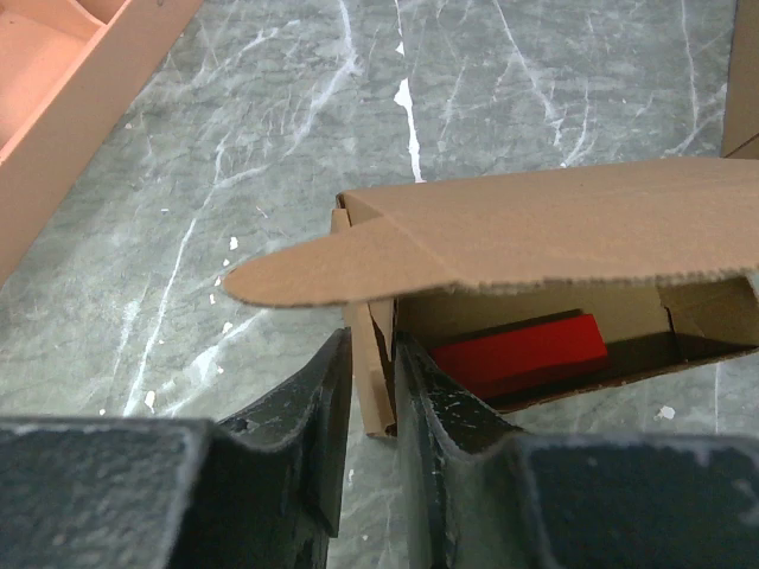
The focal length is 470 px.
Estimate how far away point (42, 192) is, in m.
0.215
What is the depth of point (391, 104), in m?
0.277
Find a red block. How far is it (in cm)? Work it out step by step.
Pixel: (506, 362)
Edge pixels: (514, 331), (527, 387)
Apparent size = sqrt((527 - 514)**2 + (387 - 331)**2) = 57 px
True size ~ 2.7 cm
Distance = focal length * true size / apparent size = 470 * 2.7 / 57 = 22.3 cm
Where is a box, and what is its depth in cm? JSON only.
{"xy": [77, 58], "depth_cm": 20.9}
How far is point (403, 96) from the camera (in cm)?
28.0
